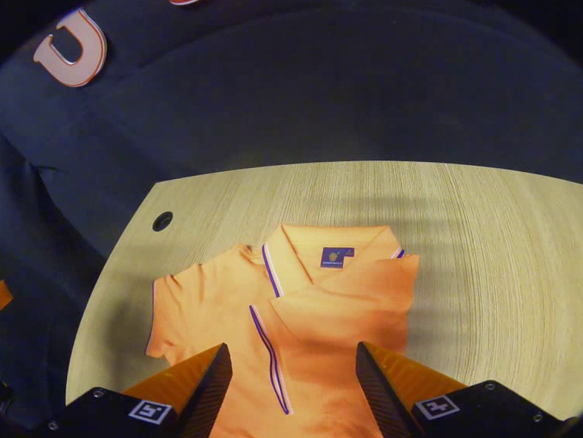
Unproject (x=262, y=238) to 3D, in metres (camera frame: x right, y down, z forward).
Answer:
(-0.044, 0.033, 0.368)

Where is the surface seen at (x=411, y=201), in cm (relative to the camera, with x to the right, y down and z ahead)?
(17.8, -3.3, 33.8)

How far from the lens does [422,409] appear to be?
0.174ft

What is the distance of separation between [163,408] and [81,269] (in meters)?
0.782

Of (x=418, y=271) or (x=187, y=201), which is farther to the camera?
(x=187, y=201)

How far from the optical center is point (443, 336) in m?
0.203

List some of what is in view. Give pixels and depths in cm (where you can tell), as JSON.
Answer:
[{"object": "orange shirt", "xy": [293, 365], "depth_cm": 21.8}, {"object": "worktop", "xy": [508, 272]}]

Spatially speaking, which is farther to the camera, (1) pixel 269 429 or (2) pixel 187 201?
(2) pixel 187 201

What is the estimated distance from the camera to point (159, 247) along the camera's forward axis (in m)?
0.425

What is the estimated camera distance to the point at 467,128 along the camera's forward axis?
0.914 ft

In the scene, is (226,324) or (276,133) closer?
(226,324)

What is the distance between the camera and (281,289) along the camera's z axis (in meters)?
0.290

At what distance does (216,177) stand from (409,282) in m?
0.443

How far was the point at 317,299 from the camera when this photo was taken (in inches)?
10.58

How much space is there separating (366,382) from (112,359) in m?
0.428

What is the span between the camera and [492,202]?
29.3cm

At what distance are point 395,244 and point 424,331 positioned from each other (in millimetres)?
126

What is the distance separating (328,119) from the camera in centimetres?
35.0
